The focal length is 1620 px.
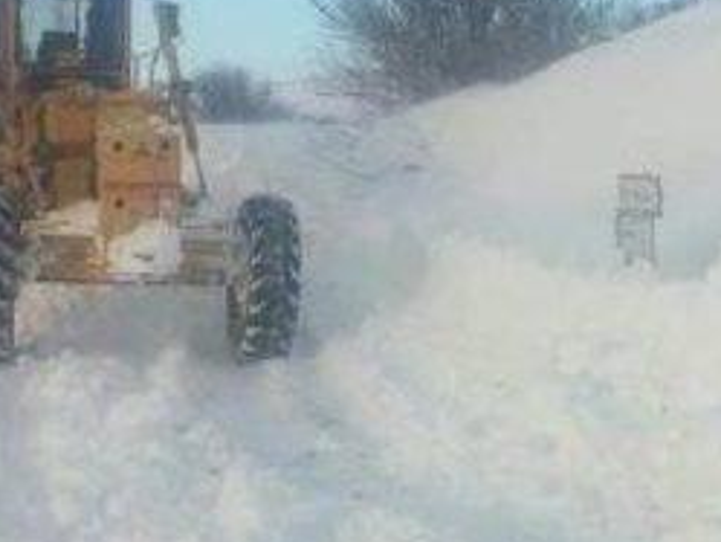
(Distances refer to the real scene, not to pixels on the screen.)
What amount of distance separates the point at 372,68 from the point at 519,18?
297 centimetres

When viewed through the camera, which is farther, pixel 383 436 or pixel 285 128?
pixel 285 128

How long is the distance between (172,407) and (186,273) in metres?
2.27

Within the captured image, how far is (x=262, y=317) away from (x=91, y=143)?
264cm

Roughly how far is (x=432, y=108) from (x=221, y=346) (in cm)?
1308

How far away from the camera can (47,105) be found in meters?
12.9

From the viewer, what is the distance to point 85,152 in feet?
42.5

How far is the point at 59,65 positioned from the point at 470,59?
14748mm

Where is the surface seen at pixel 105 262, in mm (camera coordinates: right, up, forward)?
(-1772, 65, 11540)

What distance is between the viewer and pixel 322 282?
47.8ft

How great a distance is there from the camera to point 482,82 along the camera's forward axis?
26.7m

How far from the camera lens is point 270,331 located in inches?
441

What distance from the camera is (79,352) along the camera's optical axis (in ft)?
37.9

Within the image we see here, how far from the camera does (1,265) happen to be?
11363 millimetres

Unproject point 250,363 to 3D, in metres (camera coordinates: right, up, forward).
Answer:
(-0.75, -0.63, 11.23)

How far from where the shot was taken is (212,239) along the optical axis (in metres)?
11.7

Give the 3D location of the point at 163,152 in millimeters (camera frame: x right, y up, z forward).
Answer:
(-1423, 864, 11915)

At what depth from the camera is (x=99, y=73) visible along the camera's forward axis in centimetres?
1338

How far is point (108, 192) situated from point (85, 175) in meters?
1.28
